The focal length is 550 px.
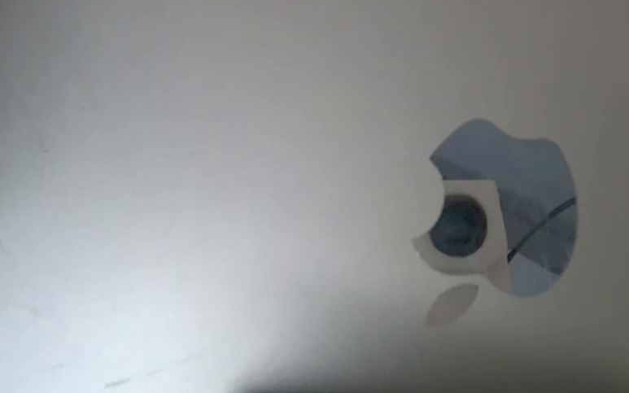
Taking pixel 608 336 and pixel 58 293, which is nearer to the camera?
pixel 608 336

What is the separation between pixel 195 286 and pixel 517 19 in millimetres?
79

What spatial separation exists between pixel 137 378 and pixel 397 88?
0.07 metres

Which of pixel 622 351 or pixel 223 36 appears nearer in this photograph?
pixel 622 351

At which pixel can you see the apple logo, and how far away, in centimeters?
(512, 208), 9.9 centimeters

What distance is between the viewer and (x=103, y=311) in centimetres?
11.5

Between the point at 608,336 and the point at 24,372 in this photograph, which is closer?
the point at 608,336

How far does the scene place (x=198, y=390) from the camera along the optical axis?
0.11 m

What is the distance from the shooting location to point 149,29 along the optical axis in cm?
11.8

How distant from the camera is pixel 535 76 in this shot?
10.0 cm

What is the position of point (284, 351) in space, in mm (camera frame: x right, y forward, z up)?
(-4, 107, -26)

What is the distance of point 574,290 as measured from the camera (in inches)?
3.78

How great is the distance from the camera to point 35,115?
4.79 inches

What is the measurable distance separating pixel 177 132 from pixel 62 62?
28mm

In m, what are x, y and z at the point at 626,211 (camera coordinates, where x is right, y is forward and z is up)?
(0.059, 0.094, -0.003)

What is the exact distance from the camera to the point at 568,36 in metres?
0.10

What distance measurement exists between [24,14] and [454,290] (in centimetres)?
10.1

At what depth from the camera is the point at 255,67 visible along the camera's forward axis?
0.11m
